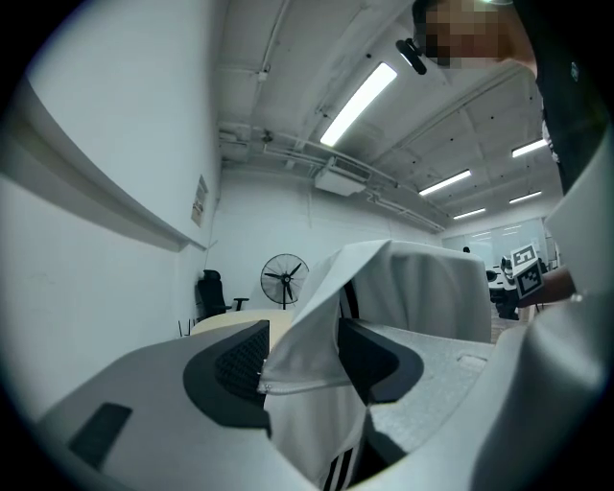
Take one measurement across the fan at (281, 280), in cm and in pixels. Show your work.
True size ≈ 81.4 cm
Endpoints: (273, 301), (292, 254)
Size in pixels = √((292 - 273)² + (301 - 254)²) = 51 px
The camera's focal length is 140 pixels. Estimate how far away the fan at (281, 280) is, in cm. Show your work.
Depth = focal length × true size / size in pixels = 140 × 81.4 / 51 = 223.5 cm
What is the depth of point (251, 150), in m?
2.099
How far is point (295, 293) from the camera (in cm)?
228.4
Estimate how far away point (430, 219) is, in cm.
471.3
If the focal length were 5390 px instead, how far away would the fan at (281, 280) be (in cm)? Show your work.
Depth = focal length × true size / size in pixels = 5390 × 81.4 / 51 = 8602.9 cm
